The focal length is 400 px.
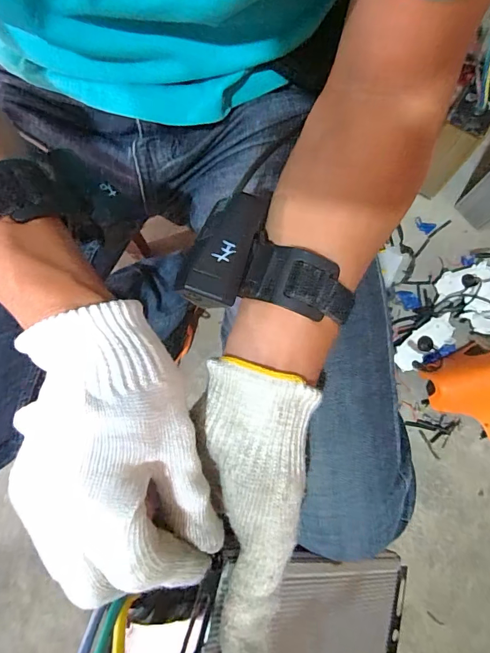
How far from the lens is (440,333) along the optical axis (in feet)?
2.425

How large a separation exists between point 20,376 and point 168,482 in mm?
240

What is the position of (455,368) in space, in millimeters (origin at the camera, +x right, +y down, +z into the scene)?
(390, 72, 738)

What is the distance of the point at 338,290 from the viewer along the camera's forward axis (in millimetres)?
236

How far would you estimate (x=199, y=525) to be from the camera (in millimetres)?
220

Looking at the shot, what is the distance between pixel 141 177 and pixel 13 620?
755mm

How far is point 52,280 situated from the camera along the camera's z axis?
206mm

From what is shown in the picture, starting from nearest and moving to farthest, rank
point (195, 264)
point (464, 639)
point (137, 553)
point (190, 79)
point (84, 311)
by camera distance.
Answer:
1. point (137, 553)
2. point (84, 311)
3. point (195, 264)
4. point (190, 79)
5. point (464, 639)

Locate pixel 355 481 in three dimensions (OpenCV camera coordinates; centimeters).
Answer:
(7.1, 9.6, 26.4)

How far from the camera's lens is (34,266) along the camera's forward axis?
0.672 ft

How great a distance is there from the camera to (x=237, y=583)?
228mm

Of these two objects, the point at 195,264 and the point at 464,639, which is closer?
the point at 195,264

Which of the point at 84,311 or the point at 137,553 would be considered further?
the point at 84,311

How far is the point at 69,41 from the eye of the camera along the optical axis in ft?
0.777

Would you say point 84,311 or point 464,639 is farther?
point 464,639

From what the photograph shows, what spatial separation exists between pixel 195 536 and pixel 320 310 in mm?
135

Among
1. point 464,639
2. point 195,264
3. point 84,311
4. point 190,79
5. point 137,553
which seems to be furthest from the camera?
point 464,639

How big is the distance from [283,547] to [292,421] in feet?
0.208

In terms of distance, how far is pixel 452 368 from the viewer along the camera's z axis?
74.0 centimetres

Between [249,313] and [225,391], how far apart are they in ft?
0.157

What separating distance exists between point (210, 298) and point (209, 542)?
12.8cm

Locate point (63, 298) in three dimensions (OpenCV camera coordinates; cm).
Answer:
(-9.1, -1.6, 20.7)

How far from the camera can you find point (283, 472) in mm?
225
